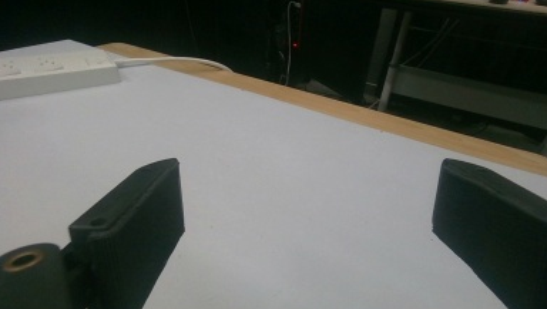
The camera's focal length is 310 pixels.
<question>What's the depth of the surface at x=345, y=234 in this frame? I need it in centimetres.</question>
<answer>23 centimetres.</answer>
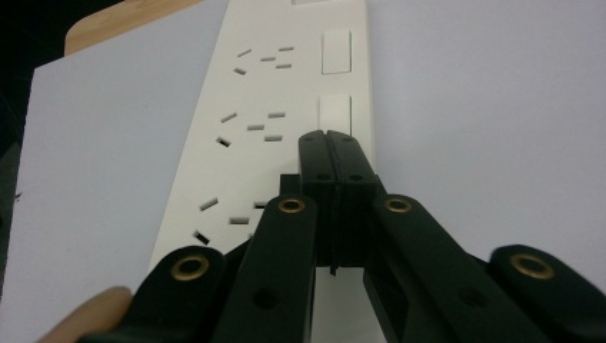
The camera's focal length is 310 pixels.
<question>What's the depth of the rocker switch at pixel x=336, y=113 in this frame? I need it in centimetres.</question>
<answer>14 centimetres.</answer>
